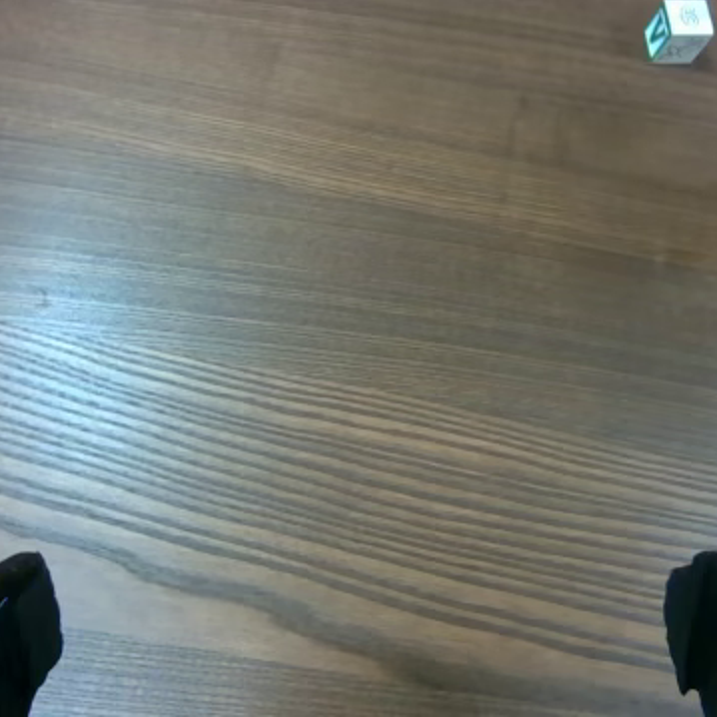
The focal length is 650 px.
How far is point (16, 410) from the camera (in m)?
0.35
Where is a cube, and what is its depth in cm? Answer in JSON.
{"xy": [680, 28], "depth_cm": 42.7}
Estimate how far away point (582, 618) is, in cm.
35.2
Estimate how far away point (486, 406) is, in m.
0.38
